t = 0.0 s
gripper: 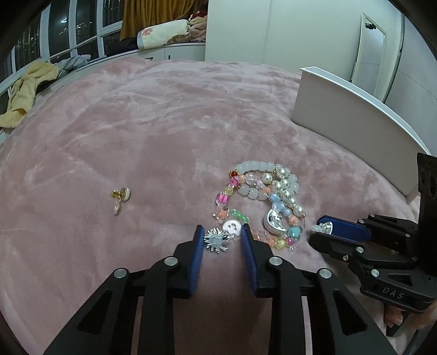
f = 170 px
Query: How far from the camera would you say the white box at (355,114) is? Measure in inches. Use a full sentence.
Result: Judging by eye, the white box at (355,114) is 6.6 inches from the camera.
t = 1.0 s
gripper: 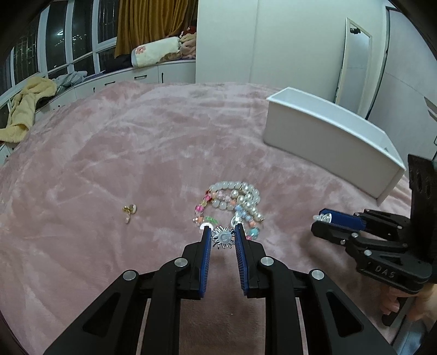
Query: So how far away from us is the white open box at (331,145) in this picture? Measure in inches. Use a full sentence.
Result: The distance from the camera to the white open box at (331,145) is 9.4 inches.
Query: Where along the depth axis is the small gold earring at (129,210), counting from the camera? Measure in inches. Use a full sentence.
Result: The camera sees the small gold earring at (129,210) at a depth of 7.5 inches.
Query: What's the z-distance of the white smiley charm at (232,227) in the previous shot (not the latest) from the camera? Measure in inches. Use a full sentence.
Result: The distance from the camera to the white smiley charm at (232,227) in the previous shot (not the latest) is 5.0 inches.
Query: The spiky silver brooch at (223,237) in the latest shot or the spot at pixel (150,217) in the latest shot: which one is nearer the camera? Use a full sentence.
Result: Looking at the spiky silver brooch at (223,237) in the latest shot and the spot at pixel (150,217) in the latest shot, the camera sits closer to the spiky silver brooch at (223,237) in the latest shot.
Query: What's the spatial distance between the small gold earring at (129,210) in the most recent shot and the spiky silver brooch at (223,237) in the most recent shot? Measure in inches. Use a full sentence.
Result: Going straight from the small gold earring at (129,210) in the most recent shot to the spiky silver brooch at (223,237) in the most recent shot covers 5.3 inches.
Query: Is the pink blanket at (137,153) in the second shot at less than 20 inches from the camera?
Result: yes
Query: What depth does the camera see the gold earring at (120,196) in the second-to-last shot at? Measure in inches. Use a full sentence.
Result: The camera depth at the gold earring at (120,196) in the second-to-last shot is 5.0 inches.
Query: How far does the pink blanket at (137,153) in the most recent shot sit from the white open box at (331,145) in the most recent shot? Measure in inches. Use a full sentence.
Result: The vector from the white open box at (331,145) in the most recent shot to the pink blanket at (137,153) in the most recent shot has a length of 13.2 inches.
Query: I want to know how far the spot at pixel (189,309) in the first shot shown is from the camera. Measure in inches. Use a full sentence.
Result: Looking through the camera, the spot at pixel (189,309) in the first shot shown is about 3.3 inches away.
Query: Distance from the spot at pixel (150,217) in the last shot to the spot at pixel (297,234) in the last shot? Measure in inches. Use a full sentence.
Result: The actual distance between the spot at pixel (297,234) in the last shot and the spot at pixel (150,217) in the last shot is close to 7.2 inches.
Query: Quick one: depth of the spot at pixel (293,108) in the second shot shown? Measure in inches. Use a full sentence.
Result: The spot at pixel (293,108) in the second shot shown has a depth from the camera of 9.2 inches.
